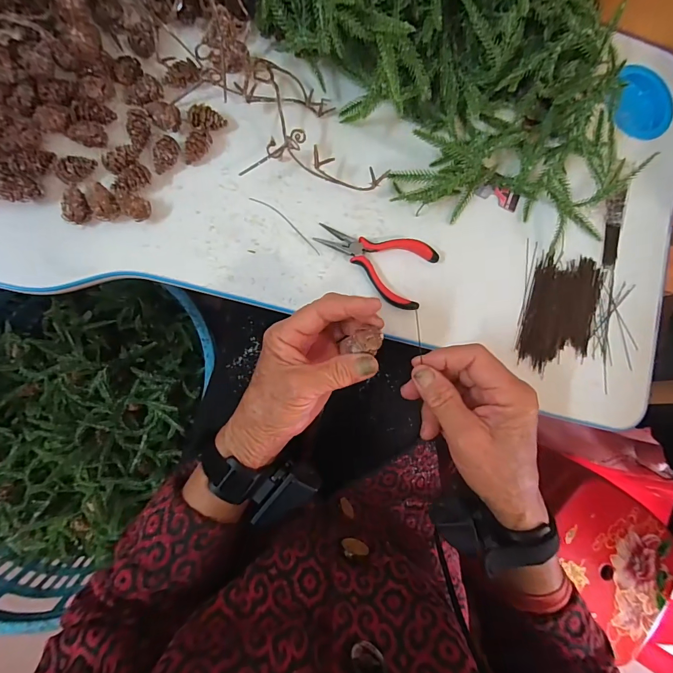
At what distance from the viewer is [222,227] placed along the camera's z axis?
15.03 inches

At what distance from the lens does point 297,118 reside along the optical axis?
39.9 centimetres

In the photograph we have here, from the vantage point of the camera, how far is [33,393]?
0.69m

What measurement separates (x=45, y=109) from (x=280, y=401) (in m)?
0.35

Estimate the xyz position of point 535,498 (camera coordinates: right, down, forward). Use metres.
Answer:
(0.142, 0.116, 0.271)

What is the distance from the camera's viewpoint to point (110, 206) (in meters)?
0.35

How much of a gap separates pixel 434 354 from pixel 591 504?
0.57 m

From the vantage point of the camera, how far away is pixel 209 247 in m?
0.38

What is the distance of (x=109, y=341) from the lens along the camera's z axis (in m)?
0.71

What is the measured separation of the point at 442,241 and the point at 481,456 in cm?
24.7

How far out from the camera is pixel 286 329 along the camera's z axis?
29.2 centimetres

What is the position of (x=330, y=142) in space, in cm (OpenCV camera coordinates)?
(-0.7, -20.9, 40.7)

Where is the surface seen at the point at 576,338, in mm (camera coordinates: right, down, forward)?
(271, 2, 428)

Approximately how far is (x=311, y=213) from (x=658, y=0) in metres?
0.59

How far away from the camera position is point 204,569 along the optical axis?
30.9 cm

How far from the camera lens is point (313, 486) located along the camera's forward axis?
32.3 cm

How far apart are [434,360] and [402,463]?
0.22 meters

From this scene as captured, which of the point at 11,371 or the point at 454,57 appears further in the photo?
the point at 11,371

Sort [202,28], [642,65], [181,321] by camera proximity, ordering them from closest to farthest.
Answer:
[202,28] < [642,65] < [181,321]

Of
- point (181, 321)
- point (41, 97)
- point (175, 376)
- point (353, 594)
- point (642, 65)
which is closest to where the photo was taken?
point (353, 594)

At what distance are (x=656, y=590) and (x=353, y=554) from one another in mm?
666

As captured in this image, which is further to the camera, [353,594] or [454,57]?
[454,57]

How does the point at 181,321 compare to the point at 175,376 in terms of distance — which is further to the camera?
the point at 181,321
